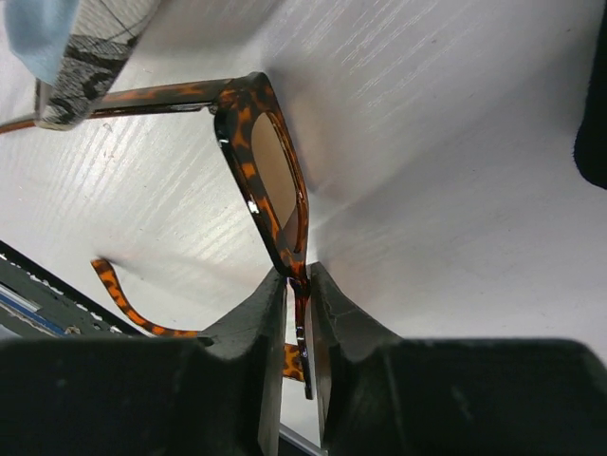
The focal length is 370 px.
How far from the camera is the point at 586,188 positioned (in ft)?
0.397

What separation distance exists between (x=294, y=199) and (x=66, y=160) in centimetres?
12.1

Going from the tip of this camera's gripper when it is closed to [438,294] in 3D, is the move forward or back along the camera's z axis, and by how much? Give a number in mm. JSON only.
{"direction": "forward", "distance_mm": 21}

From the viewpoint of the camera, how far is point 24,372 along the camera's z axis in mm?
33

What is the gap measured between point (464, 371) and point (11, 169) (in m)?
0.235

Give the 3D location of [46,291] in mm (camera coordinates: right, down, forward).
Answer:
(-188, 45, 269)

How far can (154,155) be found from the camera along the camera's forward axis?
0.527ft

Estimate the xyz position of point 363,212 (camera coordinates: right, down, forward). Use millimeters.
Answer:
(25, -7, 151)

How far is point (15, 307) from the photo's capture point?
29.4 centimetres

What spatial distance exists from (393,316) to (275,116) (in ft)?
0.387

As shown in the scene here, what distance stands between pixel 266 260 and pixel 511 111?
122 mm

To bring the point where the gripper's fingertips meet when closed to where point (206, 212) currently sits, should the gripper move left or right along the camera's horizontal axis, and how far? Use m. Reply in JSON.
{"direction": "left", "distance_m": 0.044}

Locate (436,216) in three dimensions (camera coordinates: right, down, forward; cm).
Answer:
(5.1, -0.5, 14.3)

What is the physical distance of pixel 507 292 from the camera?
15.8 cm

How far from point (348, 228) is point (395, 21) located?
0.080 metres

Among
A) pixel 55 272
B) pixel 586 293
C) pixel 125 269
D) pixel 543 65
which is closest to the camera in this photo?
pixel 543 65

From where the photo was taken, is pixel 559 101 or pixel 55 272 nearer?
pixel 559 101

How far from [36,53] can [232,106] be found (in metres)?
0.051

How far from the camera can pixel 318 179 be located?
0.146m

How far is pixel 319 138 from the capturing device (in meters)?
0.134

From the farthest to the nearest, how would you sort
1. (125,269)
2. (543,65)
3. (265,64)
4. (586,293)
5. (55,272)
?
(55,272) > (125,269) > (586,293) > (265,64) > (543,65)

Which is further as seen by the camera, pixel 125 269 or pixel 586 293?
pixel 125 269

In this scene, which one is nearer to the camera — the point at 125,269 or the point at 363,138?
the point at 363,138

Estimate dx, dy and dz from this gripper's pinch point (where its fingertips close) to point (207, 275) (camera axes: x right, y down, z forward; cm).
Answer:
(-5.2, 0.9, 5.7)

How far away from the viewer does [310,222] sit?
0.532 ft

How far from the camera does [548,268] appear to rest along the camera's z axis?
5.69 inches

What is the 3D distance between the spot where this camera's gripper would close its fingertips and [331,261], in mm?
29
